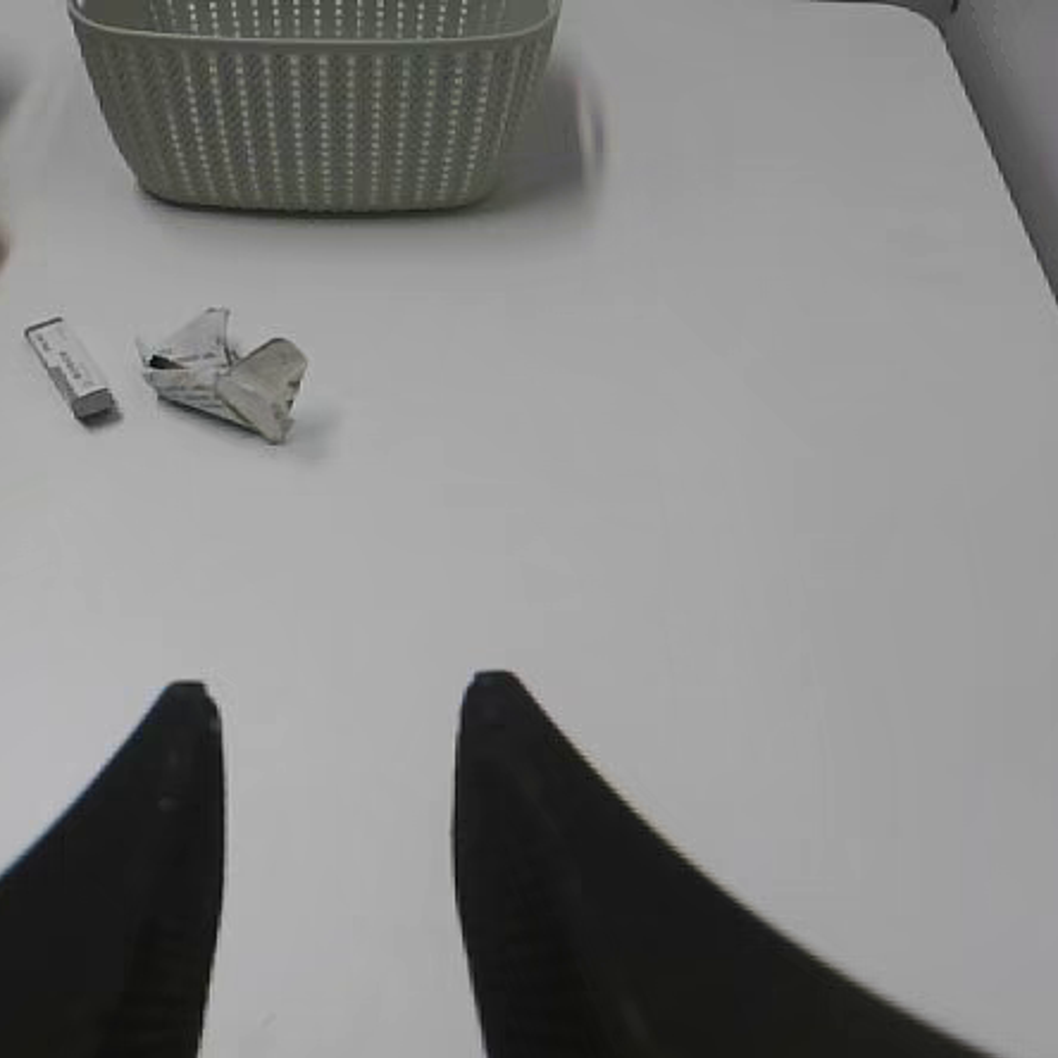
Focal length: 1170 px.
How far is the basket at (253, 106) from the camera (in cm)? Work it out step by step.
Physical size ≈ 18.0 cm
Opposite edges: (101, 106), (527, 106)
Apparent size = 527 - 101 = 426 px
Depth = focal length × physical size / apparent size = 1170 × 18.0 / 426 = 49.4 cm
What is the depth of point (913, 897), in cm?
34.3
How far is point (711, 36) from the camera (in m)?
0.624
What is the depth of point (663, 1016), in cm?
6.5
